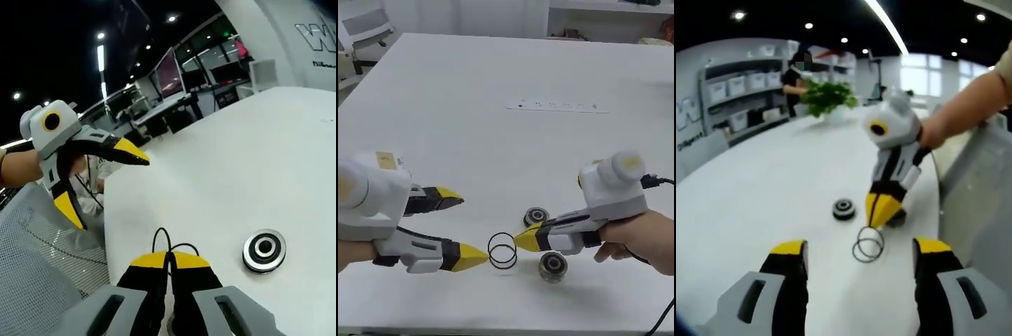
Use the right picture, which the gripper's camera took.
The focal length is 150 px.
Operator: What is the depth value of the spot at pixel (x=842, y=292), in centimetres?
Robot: 14.2 cm.
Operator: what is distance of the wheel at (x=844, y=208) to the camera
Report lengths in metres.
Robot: 0.253 m.
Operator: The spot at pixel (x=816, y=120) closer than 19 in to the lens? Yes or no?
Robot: No.
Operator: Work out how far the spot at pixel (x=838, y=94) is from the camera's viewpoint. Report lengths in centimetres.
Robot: 78.4 cm.
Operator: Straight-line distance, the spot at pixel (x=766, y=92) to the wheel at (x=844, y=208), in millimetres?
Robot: 2814 mm.
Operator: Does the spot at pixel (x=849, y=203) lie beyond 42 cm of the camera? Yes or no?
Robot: No.
